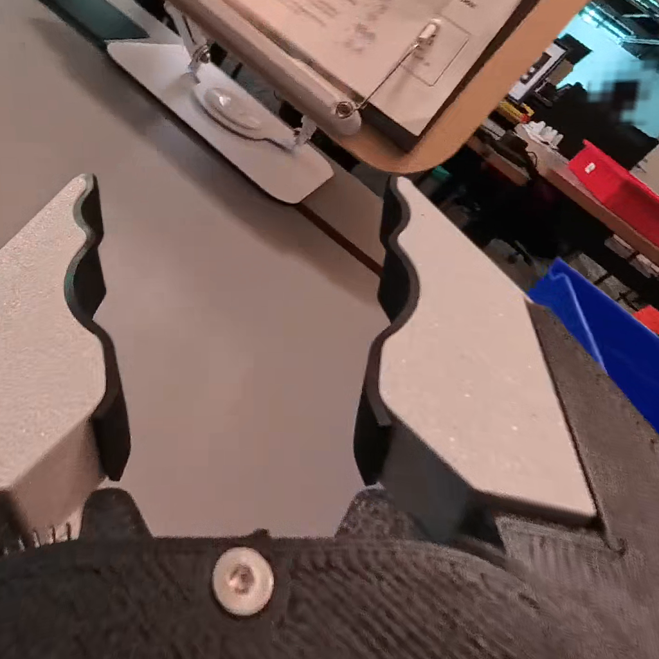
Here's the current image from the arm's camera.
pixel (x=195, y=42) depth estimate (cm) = 44.4
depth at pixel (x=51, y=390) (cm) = 7.0
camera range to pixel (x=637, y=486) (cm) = 7.4
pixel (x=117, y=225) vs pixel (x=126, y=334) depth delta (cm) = 4.0
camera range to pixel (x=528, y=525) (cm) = 6.9
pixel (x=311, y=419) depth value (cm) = 28.7
